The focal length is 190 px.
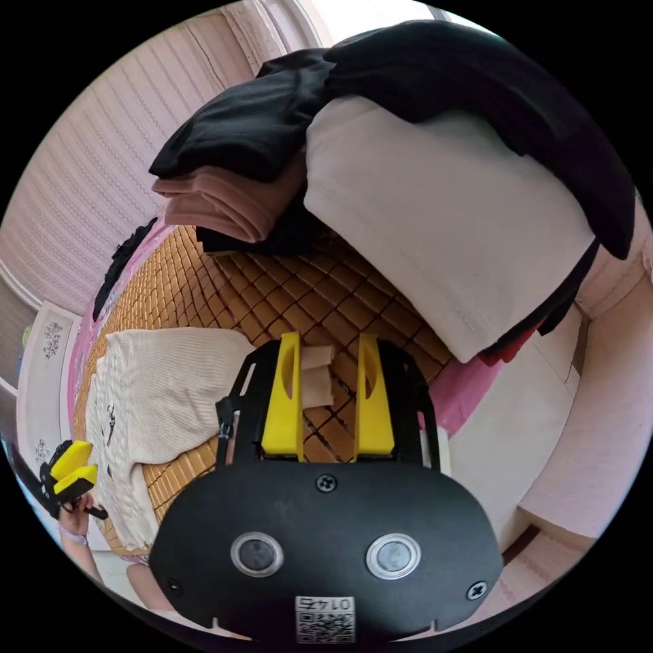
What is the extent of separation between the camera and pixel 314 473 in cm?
4.4

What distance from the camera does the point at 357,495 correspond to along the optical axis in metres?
0.039

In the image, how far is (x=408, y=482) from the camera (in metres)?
0.041

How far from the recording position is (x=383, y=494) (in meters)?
0.039

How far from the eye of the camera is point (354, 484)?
0.136 feet
